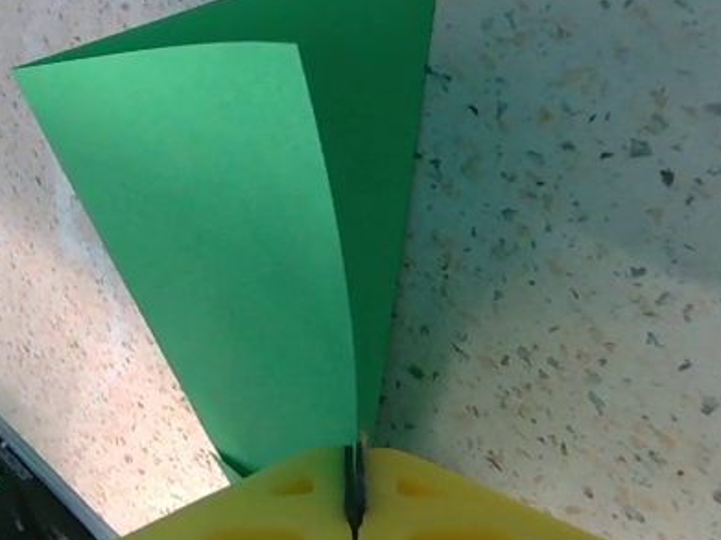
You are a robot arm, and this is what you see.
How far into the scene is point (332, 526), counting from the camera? about 7.1 centimeters
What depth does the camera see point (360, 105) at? about 10.9 centimeters
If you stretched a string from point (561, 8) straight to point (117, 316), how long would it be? about 20.4 centimeters
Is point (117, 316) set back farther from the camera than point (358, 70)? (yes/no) yes
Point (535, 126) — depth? about 11.5 centimeters
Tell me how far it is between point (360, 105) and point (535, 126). about 2.9 centimeters
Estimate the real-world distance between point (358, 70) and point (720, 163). about 5.2 centimeters
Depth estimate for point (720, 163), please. about 9.8 centimeters
